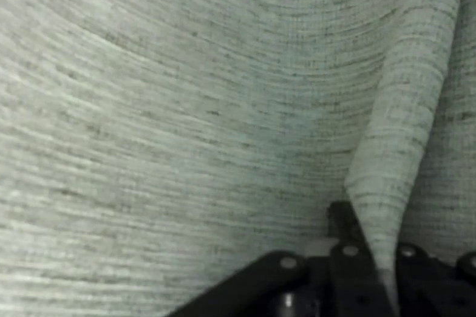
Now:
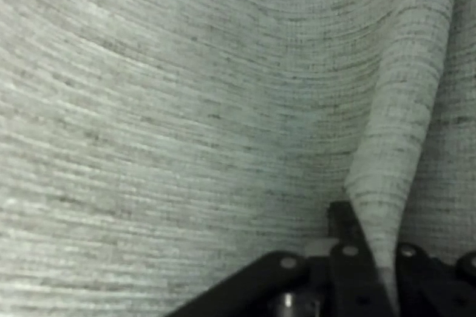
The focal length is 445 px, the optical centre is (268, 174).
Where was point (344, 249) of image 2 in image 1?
on the gripper
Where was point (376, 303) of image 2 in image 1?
on the gripper
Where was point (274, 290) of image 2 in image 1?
on the gripper
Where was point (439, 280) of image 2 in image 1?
on the gripper
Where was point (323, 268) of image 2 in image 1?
on the gripper
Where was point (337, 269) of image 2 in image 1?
on the gripper
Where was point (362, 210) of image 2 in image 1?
moved
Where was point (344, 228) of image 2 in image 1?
on the gripper
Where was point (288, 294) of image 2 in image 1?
on the gripper
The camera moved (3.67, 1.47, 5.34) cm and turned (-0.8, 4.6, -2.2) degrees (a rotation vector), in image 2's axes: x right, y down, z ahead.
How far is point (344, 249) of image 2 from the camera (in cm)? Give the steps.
Same point in image 1: it moves with the camera, so can't triangulate
Depth ~ 12.7 cm
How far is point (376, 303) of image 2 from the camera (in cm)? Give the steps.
Same point in image 1: it moves with the camera, so can't triangulate
Depth ~ 9.6 cm
